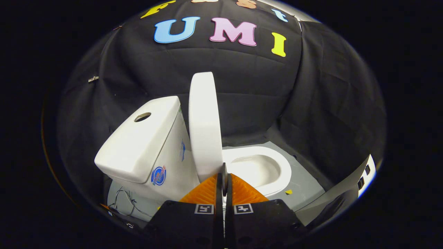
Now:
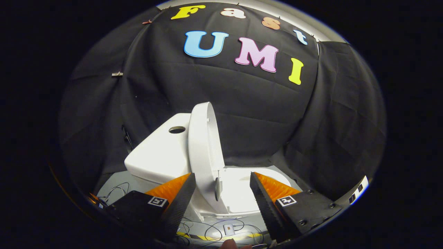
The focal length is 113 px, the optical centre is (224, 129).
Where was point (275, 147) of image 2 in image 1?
[268, 121]
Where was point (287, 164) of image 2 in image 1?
[283, 139]
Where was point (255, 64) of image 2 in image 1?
[232, 40]
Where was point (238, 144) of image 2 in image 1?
[228, 123]
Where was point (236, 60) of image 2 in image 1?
[211, 38]
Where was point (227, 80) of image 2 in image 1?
[204, 58]
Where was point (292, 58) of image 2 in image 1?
[273, 33]
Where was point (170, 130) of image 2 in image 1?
[137, 120]
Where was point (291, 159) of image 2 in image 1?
[287, 133]
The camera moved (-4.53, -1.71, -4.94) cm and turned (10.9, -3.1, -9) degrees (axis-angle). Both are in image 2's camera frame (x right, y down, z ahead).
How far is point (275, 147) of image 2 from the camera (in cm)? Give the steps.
In image 1: (268, 121)
Lens distortion: too large to triangulate
Depth by eye ≈ 115.8 cm
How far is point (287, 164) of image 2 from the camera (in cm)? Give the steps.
In image 1: (283, 139)
Lens distortion: too large to triangulate
Depth by eye ≈ 116.3 cm
